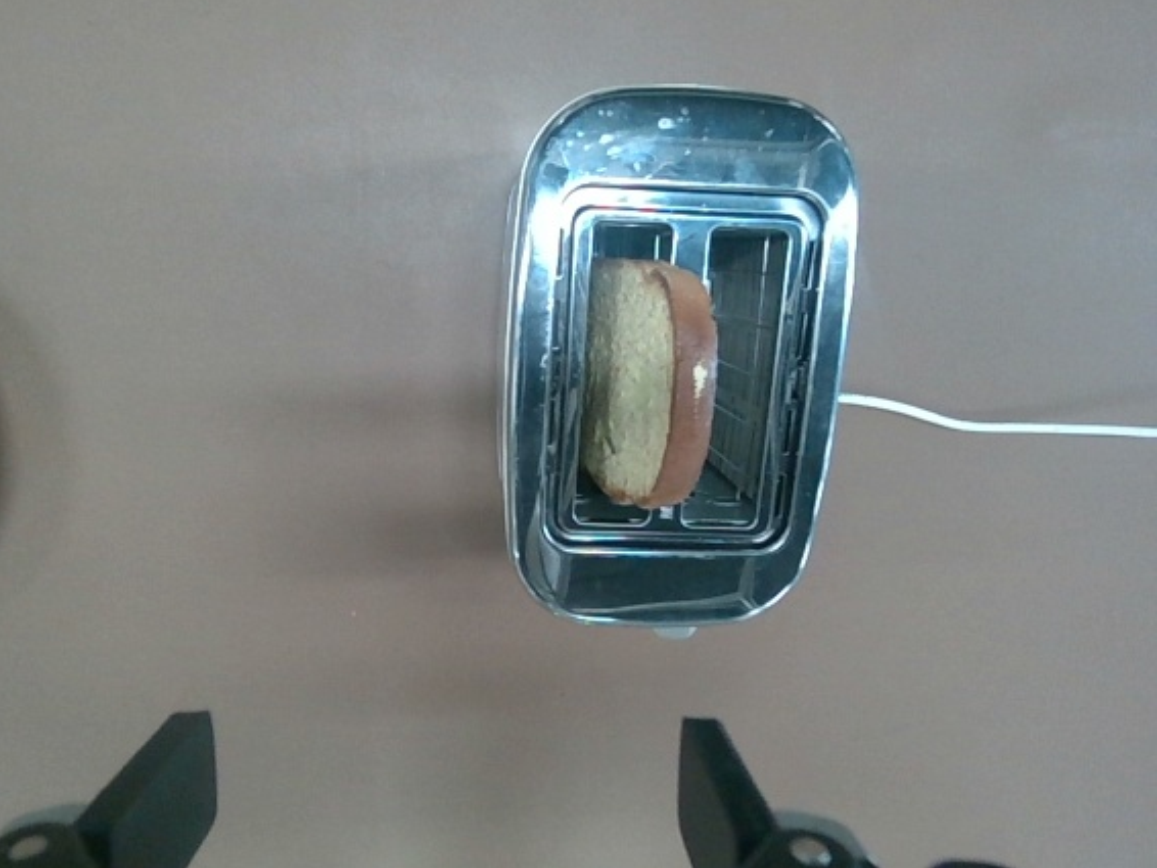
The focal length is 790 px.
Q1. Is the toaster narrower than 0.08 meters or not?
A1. No

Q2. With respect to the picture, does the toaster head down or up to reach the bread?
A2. Down

